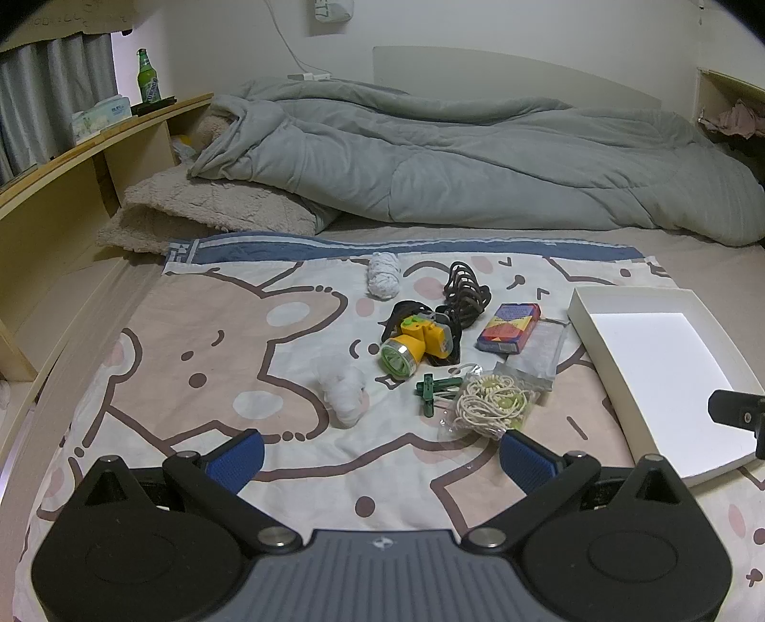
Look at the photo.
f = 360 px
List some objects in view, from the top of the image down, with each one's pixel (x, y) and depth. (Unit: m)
1. gray comforter: [369, 151], 0.680 m
2. clear plastic packet: [185, 154], 0.844 m
3. white string bundle: [384, 270], 0.530 m
4. black coiled cable: [466, 300], 0.451 m
5. red and blue box: [508, 331], 0.438 m
6. clear plastic packet: [537, 363], 0.401 m
7. green plastic clamp: [440, 385], 0.393 m
8. green plastic clamp: [428, 388], 0.383 m
9. white string bundle: [490, 405], 0.347 m

